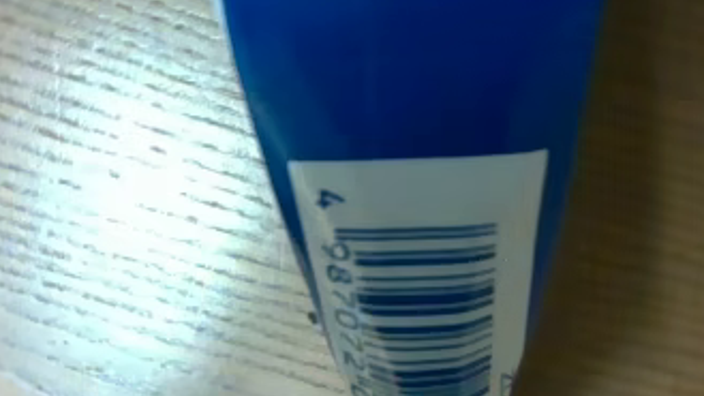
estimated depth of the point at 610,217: 16 cm
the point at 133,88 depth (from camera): 16 cm
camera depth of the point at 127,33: 15 cm
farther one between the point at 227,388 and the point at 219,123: the point at 227,388
